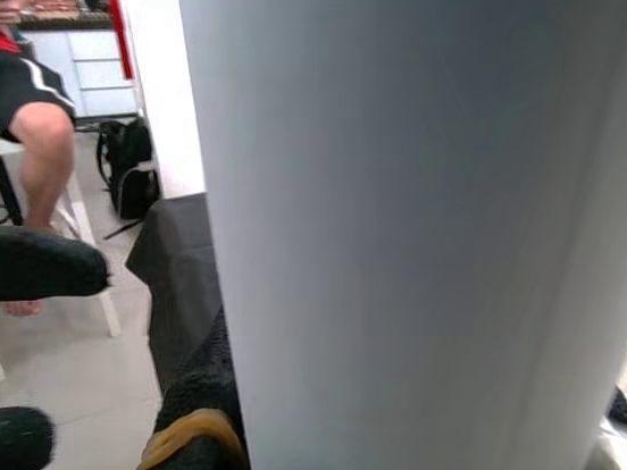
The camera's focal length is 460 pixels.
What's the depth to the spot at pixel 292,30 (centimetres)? 4.1 cm
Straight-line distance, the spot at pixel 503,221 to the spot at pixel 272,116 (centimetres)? 2.4 cm
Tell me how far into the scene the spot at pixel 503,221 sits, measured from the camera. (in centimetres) 4.1 cm
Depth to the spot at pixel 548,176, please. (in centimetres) 4.0 cm
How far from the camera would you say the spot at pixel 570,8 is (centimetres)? 3.5 cm
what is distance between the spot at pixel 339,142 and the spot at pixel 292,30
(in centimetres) 1.1 cm
